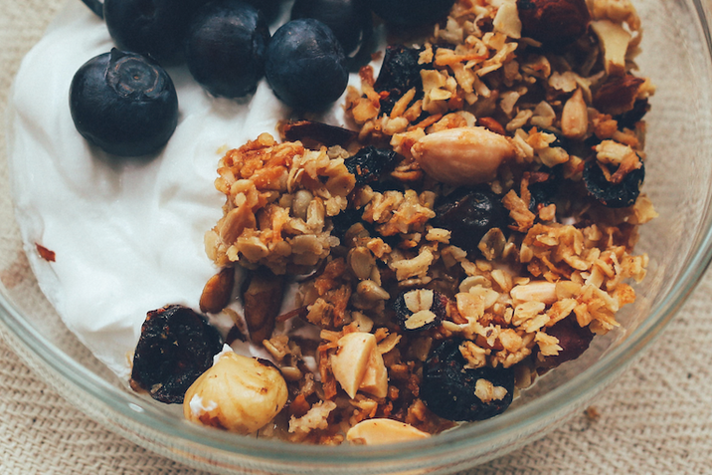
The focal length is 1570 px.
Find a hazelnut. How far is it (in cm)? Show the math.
Pixel: (236, 394)
Opposite edges: (184, 403), (285, 386)
Size in the image = √((285 − 184)² + (403 − 386)²) = 102 px
Actual size ≈ 1.3 cm
Depth = focal length × actual size ÷ size in the image = 1570 × 1.3 ÷ 102 = 20.0 cm
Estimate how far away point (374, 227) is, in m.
0.209
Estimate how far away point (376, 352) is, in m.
0.204
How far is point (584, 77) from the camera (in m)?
0.223
